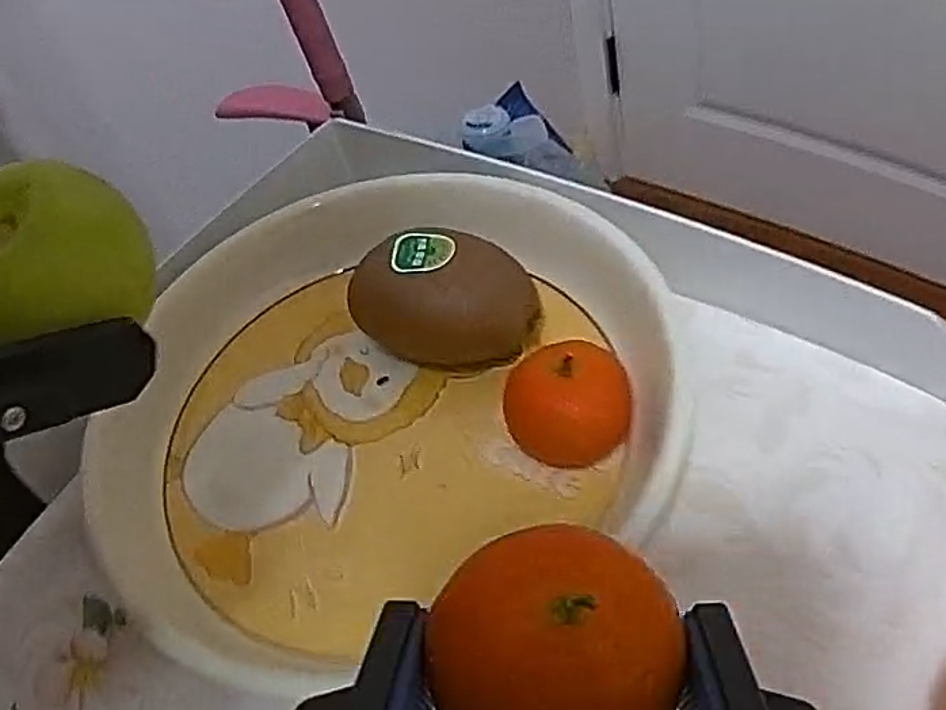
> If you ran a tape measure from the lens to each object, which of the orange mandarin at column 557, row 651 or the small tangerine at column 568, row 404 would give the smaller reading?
The orange mandarin
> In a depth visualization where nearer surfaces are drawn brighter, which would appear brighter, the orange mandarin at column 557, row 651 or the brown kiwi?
The orange mandarin
